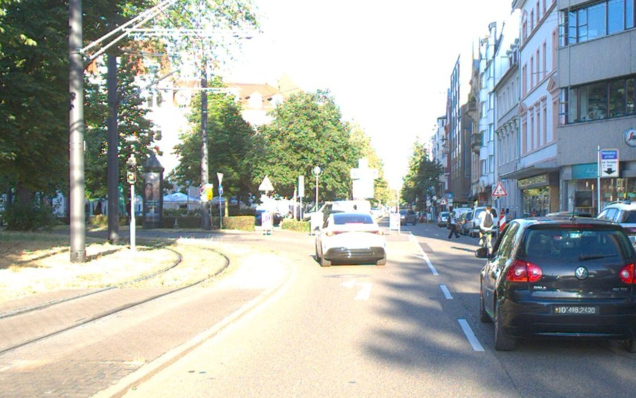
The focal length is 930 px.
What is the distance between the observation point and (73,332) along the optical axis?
11707mm

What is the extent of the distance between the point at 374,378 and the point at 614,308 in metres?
2.62

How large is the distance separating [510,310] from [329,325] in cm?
352

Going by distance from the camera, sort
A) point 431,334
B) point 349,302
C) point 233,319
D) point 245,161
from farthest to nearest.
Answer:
point 245,161 > point 349,302 > point 233,319 > point 431,334

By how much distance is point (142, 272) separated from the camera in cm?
2314

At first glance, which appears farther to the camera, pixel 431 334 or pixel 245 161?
pixel 245 161

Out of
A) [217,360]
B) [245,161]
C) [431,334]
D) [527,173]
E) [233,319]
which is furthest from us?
[245,161]

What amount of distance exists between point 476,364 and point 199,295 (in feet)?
27.3

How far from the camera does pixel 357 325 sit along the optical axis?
12693mm

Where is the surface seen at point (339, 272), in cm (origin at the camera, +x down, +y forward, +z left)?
(176, 2347, -54)

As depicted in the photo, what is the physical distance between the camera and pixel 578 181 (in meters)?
48.6

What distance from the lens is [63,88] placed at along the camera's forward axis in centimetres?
2811

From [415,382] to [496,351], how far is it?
7.45 ft

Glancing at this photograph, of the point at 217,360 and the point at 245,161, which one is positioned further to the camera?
the point at 245,161

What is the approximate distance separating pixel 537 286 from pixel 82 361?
466 centimetres

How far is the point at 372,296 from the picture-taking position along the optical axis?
55.0 feet

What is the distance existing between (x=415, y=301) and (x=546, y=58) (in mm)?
41742

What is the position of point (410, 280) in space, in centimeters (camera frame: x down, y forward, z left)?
(168, 2015, -200)

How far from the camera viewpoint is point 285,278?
21.1m

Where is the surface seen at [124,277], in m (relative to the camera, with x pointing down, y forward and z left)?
(1.74, 21.98, 4.45)

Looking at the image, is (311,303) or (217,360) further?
(311,303)

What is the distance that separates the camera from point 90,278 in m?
21.1

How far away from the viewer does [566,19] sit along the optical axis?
158 feet
